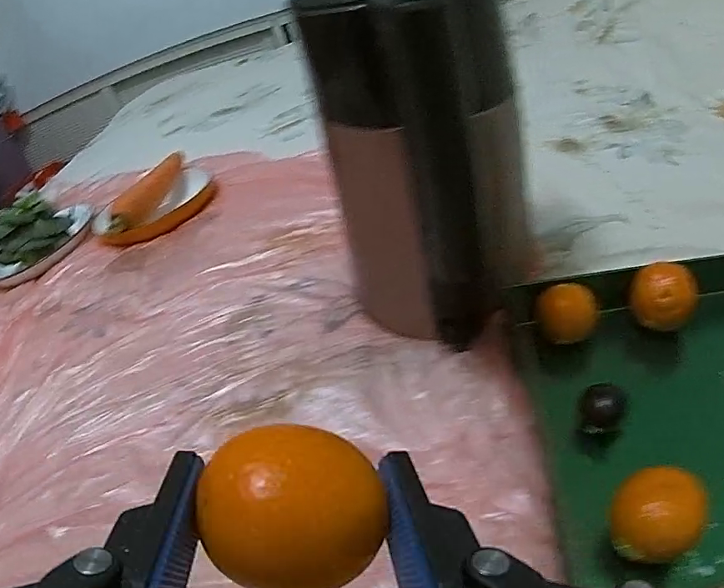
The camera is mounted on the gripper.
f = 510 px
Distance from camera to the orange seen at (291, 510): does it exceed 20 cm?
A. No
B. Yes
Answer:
A.
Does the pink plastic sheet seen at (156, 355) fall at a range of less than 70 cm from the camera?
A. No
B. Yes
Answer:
B.
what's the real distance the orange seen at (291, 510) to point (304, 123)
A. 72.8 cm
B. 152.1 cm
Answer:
A.
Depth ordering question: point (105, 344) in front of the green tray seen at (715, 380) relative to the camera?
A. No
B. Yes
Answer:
A.
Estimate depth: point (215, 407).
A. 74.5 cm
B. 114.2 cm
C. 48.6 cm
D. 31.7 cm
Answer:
D.
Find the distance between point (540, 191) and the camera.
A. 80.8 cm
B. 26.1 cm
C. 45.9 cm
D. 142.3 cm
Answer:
C.
